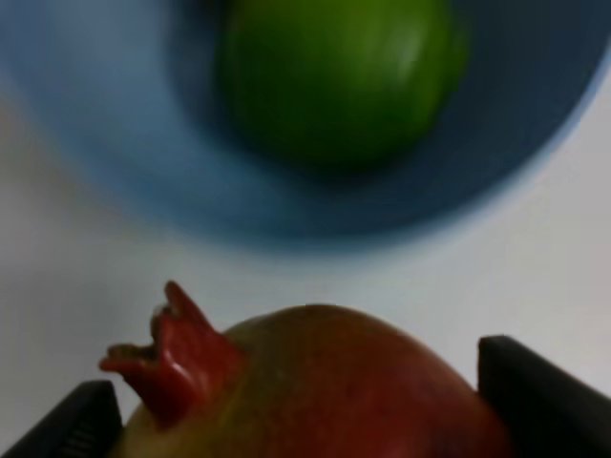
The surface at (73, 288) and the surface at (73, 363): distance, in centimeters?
About 2.6 cm
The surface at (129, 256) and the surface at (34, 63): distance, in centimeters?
About 7.8 cm
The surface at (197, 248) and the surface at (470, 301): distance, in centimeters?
About 10.9 cm
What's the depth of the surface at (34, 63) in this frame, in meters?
About 0.212 m
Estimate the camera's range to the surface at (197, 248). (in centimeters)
About 21.2 cm
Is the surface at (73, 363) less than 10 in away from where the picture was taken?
Yes
